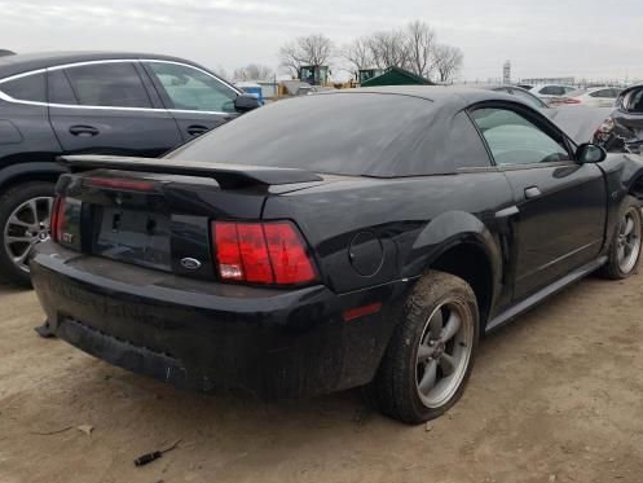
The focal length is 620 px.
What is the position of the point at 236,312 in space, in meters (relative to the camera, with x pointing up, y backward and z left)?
(-0.24, -2.12, 0.29)

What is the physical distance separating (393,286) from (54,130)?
10.3 feet

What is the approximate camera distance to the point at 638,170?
4.63m

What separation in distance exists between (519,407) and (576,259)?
140cm

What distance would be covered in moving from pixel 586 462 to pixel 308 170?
165 centimetres

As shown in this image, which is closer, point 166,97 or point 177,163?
point 177,163

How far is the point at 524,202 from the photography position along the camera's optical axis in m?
3.20

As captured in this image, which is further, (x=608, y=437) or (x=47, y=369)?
(x=47, y=369)

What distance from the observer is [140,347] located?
2.43 metres

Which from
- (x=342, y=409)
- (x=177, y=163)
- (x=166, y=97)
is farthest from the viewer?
(x=166, y=97)

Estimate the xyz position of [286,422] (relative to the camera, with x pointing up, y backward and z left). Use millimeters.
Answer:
(-803, -2791, 154)

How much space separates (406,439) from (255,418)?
683 millimetres

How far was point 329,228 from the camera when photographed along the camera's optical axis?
7.36 ft

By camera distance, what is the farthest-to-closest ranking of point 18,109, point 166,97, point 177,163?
point 166,97
point 18,109
point 177,163

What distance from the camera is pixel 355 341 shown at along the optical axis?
7.65ft

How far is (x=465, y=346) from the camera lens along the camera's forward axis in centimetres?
293

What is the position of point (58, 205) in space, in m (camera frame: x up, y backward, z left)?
(0.17, -2.95, 1.23)

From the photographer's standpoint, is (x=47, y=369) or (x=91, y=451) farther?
(x=47, y=369)

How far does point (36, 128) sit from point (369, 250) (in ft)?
10.1

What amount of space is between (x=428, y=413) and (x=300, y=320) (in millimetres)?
937

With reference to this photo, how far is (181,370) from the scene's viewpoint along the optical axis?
7.58 ft

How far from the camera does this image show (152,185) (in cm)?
237

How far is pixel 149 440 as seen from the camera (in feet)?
8.76
